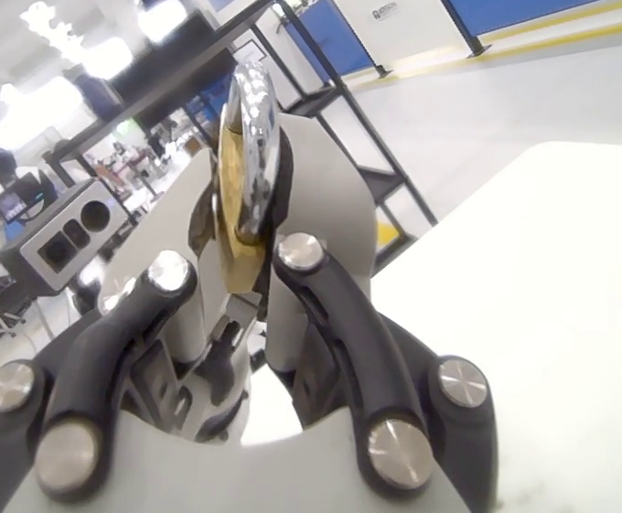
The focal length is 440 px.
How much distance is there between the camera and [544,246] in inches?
20.37

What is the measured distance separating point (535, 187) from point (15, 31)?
6646 mm

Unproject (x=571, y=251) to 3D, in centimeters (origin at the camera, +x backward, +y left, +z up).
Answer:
(-49.1, -26.9, 0.7)

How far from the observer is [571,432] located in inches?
14.48

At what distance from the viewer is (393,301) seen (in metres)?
0.603

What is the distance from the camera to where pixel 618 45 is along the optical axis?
199.2cm

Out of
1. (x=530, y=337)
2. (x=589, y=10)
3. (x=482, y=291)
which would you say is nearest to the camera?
(x=530, y=337)

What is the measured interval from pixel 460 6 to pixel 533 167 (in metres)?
2.861

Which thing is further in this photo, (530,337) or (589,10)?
(589,10)

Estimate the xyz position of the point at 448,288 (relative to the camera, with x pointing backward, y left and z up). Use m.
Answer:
(-0.556, -0.161, -0.035)

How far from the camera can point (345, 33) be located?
4.278 metres

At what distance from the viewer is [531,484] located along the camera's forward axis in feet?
1.169

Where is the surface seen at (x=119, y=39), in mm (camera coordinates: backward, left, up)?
(-5396, 2635, 2956)

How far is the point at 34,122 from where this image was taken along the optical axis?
540.4cm

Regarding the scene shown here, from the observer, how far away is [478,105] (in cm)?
252.0

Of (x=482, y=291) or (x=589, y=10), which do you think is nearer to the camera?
(x=482, y=291)

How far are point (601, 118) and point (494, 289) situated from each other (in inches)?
64.43

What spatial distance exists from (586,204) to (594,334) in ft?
0.584

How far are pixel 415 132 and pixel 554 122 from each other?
1.024 m

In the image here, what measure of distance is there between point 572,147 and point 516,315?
280 millimetres

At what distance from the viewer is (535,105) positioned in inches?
83.43

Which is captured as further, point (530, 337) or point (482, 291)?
point (482, 291)

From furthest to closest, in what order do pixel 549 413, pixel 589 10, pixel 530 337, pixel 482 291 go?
pixel 589 10 → pixel 482 291 → pixel 530 337 → pixel 549 413
